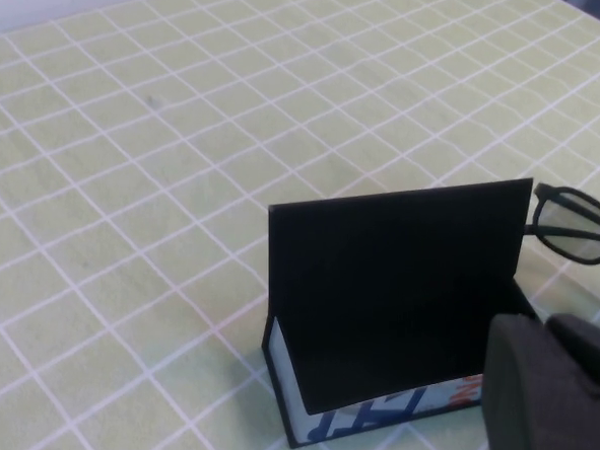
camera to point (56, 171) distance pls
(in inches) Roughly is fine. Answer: 19 inches
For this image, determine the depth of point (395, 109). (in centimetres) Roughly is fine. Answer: 61 centimetres
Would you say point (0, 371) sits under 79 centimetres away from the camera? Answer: yes
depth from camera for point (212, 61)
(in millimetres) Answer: 628 millimetres
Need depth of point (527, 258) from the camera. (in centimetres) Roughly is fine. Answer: 48 centimetres
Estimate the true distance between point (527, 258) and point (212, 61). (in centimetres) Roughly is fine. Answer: 36 centimetres
